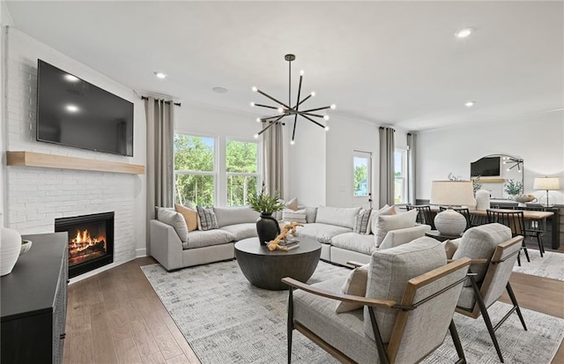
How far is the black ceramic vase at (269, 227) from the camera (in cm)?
346.1
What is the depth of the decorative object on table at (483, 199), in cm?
510.9
